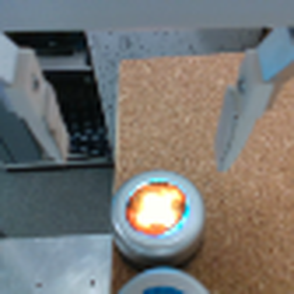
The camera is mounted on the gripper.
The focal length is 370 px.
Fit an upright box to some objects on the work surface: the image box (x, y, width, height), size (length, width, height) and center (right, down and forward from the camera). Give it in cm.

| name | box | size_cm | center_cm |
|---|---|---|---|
| round silver container | [112, 172, 91, 94] | [6.5, 6.2, 4.0] | [0.9, 5.5, 26.7] |

